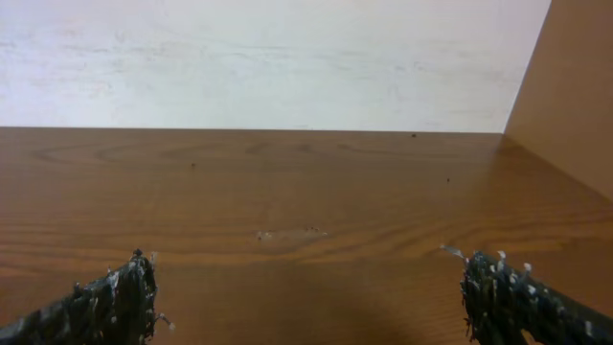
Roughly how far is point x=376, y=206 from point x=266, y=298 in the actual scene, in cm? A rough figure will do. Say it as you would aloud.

Twenty centimetres.

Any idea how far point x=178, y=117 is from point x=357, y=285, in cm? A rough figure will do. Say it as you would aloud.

Forty-five centimetres.

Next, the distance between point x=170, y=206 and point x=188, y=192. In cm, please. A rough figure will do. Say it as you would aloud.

Three centimetres.

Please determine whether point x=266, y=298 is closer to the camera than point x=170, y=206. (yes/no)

Yes.

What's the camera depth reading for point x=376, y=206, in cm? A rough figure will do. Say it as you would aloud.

Forty-two centimetres.

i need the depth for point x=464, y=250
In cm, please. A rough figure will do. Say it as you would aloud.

Thirty-six centimetres.

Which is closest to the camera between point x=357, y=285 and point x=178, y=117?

Point x=357, y=285.

